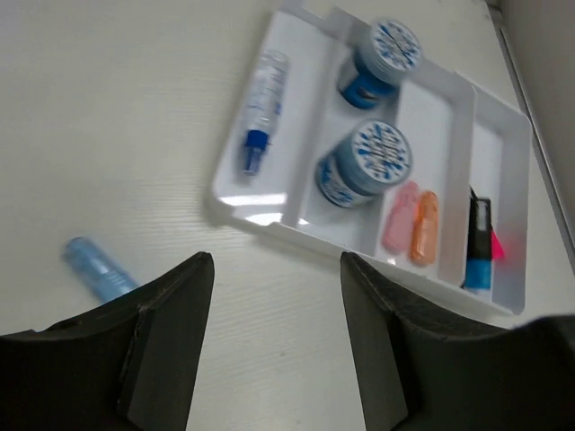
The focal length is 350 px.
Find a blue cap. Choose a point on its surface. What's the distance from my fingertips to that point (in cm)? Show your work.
Where the fingertips would meet: pixel (276, 258), depth ≈ 14.9 cm
Blue cap: pixel (256, 141), depth ≈ 31.6 cm
Ahead = object depth - fingertip depth = 31.6 - 14.9 = 16.7 cm
Right of the fingertips ≈ -2.4 cm
Down from the fingertips ≈ -8.7 cm
Total distance = sqrt(ahead^2 + right^2 + down^2) = sqrt(16.7^2 + (-2.4)^2 + (-8.7)^2) = 19.0 cm
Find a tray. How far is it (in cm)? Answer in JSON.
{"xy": [280, 201], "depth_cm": 33.7}
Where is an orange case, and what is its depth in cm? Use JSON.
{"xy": [424, 240], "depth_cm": 37.3}
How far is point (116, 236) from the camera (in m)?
0.277
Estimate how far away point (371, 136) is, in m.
0.307
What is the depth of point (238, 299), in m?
0.301
